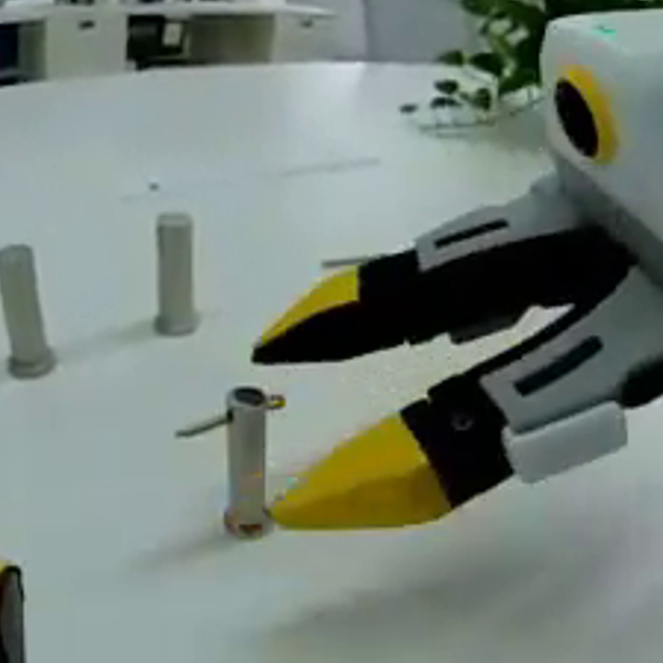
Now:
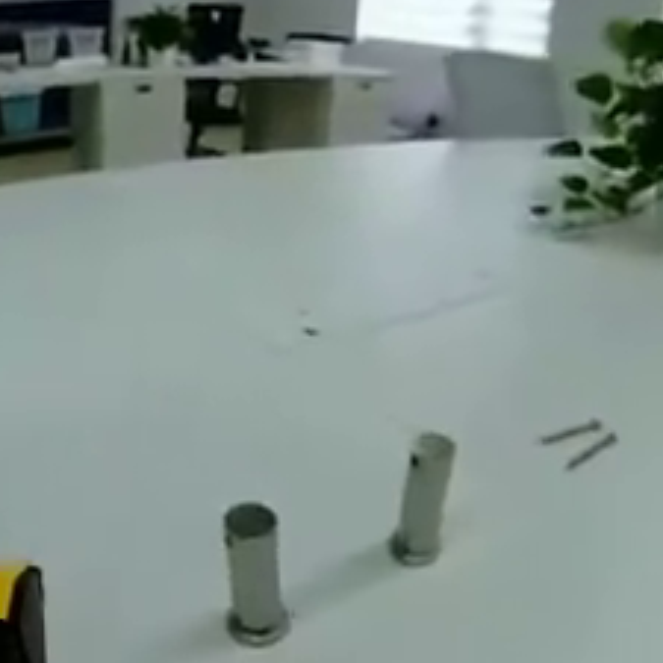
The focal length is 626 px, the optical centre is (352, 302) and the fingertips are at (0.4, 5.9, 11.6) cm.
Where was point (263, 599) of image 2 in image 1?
[31, 341]
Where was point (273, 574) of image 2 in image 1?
[37, 324]
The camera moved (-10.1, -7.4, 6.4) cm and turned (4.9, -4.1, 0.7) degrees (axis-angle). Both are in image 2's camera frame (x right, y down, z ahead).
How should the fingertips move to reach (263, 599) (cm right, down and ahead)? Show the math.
In image 1: (31, 341)
Lens distortion: too large to triangulate
Estimated depth ≈ 22.1 cm
Right of the camera ≈ -3.4 cm
Down from the camera ≈ 11.5 cm
Offset = (right, down, depth) - fingertips = (-3.4, 11.5, 22.1) - (0.4, 5.9, 11.6) = (-3.8, 5.6, 10.5) cm
Between the fingers? no
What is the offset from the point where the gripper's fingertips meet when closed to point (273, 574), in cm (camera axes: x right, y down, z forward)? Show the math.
In image 1: (37, 324)
Lens distortion: too large to triangulate
Estimated depth ≈ 22.0 cm
Right of the camera ≈ -3.0 cm
Down from the camera ≈ 10.3 cm
Offset = (right, down, depth) - fingertips = (-3.0, 10.3, 22.0) - (0.4, 5.9, 11.6) = (-3.4, 4.4, 10.4) cm
Between the fingers? no
